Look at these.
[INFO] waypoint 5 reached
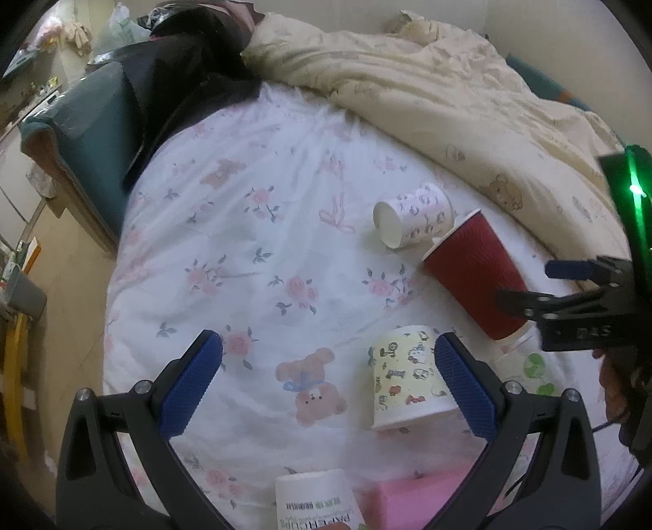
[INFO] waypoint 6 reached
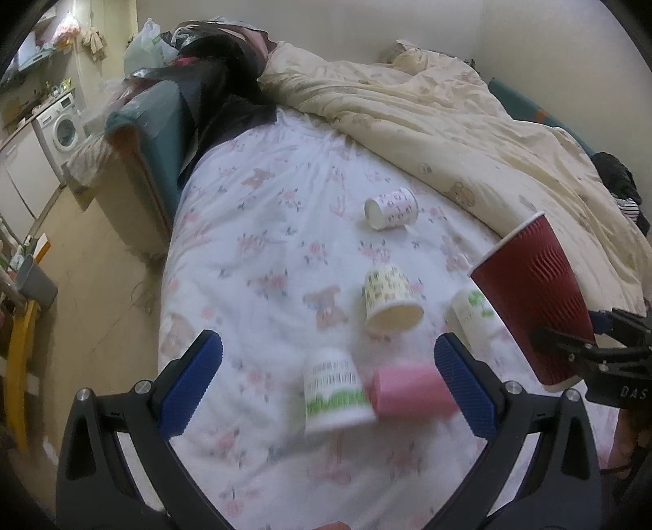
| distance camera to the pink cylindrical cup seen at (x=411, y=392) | 0.213m. |
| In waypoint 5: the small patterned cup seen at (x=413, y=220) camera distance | 0.233m. |
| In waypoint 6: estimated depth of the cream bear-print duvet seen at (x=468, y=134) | 0.569m. |
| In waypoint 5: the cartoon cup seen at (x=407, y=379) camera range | 0.145m. |
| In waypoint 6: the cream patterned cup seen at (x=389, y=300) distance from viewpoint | 0.260m. |
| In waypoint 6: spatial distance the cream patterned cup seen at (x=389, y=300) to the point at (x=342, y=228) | 0.173m. |
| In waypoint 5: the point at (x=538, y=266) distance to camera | 0.252m. |
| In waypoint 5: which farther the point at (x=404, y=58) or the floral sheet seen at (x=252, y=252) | The point at (x=404, y=58). |
